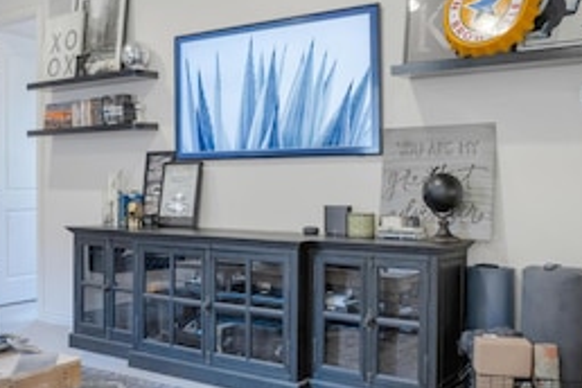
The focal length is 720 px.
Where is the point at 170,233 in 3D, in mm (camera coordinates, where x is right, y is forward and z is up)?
(-714, 4130, -229)

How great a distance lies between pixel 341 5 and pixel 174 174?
60.3 inches

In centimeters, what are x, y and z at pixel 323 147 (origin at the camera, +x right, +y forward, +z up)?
(17, 422, 27)

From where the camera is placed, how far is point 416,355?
3.50m

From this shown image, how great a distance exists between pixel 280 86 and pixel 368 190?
2.74 feet

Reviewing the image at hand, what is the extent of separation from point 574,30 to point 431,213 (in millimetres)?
1071

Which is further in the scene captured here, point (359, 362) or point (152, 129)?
point (152, 129)

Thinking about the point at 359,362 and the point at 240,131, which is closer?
the point at 359,362

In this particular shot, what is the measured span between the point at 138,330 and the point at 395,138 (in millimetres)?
1852

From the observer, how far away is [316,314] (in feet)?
12.2

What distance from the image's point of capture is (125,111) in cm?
486

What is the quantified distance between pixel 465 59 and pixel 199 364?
2.10 m

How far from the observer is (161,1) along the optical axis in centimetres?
484

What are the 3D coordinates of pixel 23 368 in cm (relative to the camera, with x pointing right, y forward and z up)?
(-91, 233, -59)

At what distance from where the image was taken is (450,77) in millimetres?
3895

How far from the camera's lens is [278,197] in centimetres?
440

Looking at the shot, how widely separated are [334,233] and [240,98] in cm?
109

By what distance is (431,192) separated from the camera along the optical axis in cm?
370

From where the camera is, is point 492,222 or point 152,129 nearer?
point 492,222

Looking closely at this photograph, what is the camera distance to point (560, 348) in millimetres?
3424

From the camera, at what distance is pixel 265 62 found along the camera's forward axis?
4412 mm
